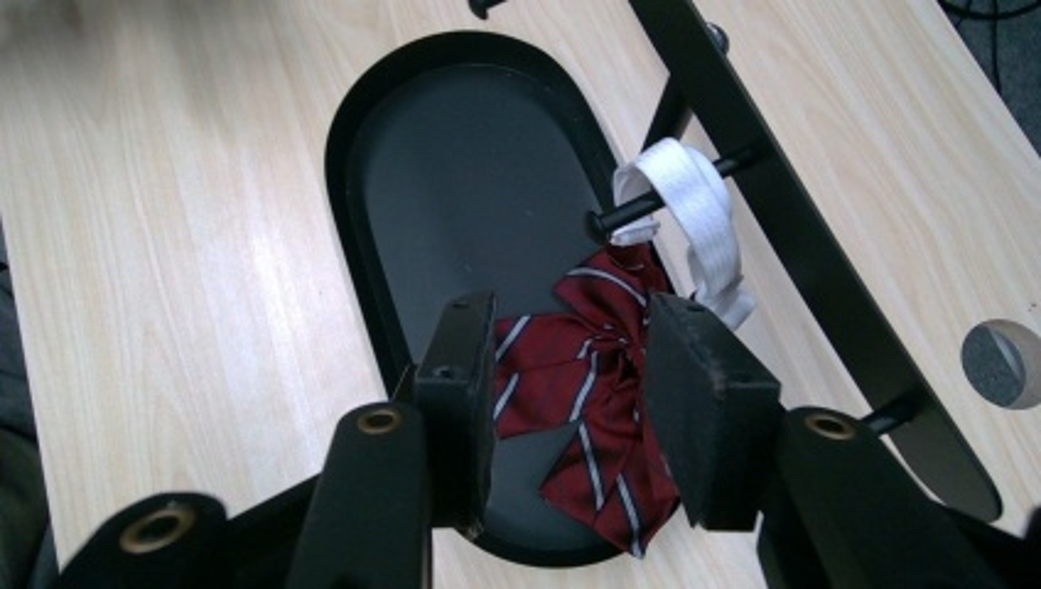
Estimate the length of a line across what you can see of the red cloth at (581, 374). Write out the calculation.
True size ≈ 13.2 cm
Edges: (576, 267), (588, 522)
Apparent size = √((588 − 576)² + (522 − 267)²) = 255 px
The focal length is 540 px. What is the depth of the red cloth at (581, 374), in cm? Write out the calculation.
Distance from the camera = focal length × true size ÷ apparent size = 540 × 13.2 ÷ 255 = 28.0 cm
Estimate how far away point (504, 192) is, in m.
0.321
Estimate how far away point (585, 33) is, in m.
0.347
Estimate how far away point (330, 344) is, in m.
0.306
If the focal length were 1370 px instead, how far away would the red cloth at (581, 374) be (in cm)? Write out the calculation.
Distance from the camera = focal length × true size ÷ apparent size = 1370 × 13.2 ÷ 255 = 70.9 cm
